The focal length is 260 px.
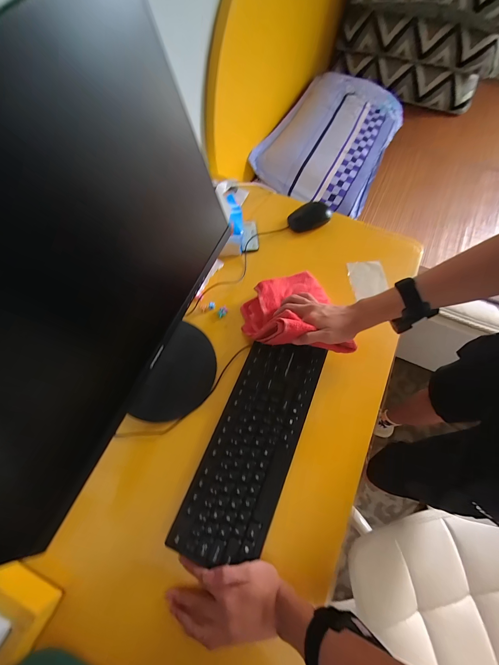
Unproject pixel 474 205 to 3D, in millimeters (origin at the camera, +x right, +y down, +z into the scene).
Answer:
(864, -490, 1009)

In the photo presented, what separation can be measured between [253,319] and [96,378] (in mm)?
388

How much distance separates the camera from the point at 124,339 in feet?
2.023

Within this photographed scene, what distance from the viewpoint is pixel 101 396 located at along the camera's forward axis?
0.585m

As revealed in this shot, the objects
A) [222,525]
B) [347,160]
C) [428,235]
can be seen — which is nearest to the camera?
[222,525]

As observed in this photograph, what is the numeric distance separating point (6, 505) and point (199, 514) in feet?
1.065

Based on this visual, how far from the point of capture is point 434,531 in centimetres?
60.8

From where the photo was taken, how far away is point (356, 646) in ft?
0.834

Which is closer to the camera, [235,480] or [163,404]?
[235,480]

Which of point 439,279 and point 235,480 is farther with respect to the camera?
point 235,480

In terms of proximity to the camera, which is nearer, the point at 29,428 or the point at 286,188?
the point at 29,428

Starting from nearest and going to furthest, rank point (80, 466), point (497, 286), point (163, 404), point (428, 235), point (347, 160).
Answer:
point (497, 286) → point (80, 466) → point (163, 404) → point (347, 160) → point (428, 235)

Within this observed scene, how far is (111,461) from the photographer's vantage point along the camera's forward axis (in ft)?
1.759

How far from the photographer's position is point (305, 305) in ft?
1.463

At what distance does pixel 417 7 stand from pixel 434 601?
165.5 cm

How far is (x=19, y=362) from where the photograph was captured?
1.771 feet

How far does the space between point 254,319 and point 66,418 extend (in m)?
0.444

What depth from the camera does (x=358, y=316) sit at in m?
0.412

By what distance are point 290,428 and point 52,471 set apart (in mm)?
446

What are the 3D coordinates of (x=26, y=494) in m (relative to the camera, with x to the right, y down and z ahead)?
(-0.382, 0.278, 0.450)

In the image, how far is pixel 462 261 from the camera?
36.4cm

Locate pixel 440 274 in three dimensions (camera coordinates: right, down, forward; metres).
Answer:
(0.272, -0.083, 0.373)

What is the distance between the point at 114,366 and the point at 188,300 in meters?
0.233
